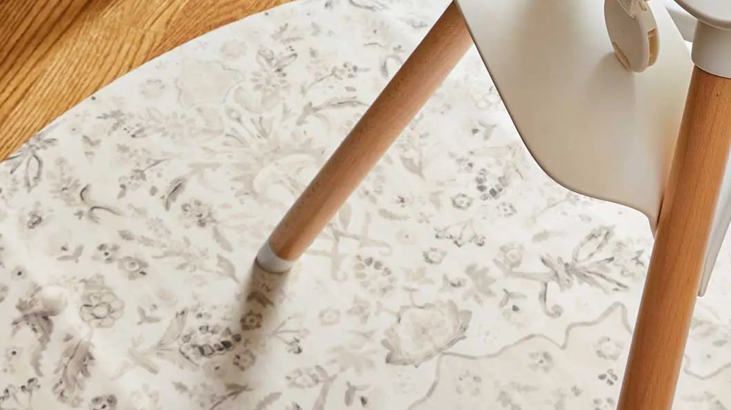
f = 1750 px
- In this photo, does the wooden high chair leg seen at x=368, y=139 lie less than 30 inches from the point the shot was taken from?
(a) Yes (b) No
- b
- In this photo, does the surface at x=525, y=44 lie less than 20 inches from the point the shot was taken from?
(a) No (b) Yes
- a
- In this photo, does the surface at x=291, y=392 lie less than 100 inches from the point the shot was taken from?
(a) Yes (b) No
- a
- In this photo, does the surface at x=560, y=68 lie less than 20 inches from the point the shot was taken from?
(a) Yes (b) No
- b
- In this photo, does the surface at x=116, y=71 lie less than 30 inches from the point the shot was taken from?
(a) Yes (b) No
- b
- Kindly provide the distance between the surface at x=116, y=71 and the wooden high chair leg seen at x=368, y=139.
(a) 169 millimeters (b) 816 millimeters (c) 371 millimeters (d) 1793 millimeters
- c
